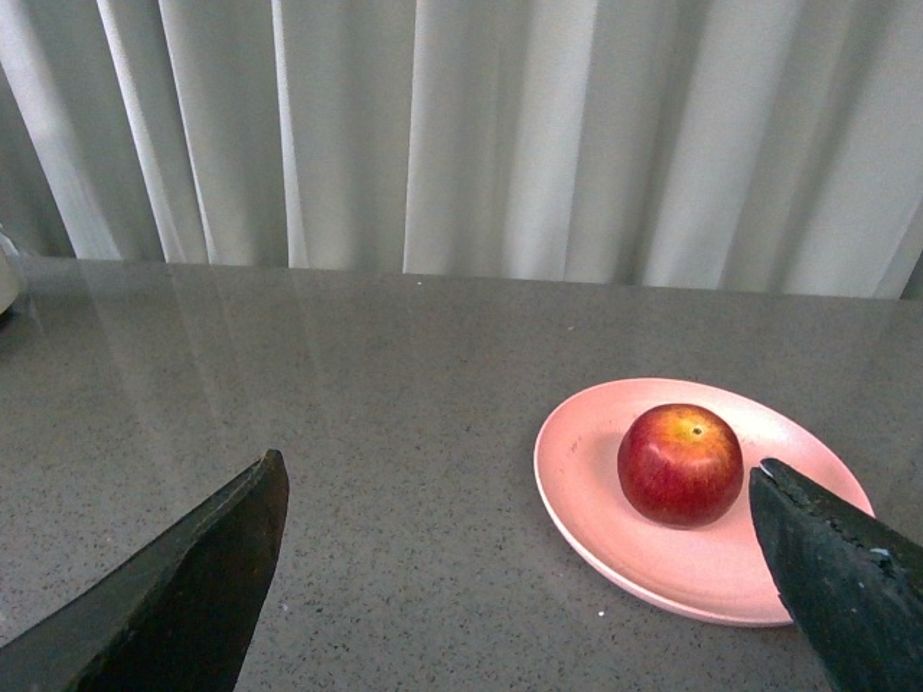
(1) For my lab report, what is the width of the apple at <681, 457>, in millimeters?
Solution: roughly 78mm
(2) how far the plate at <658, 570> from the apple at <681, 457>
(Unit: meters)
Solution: roughly 0.072m
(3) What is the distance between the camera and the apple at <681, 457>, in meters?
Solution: roughly 0.358m
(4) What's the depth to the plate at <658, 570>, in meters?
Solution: roughly 0.358m
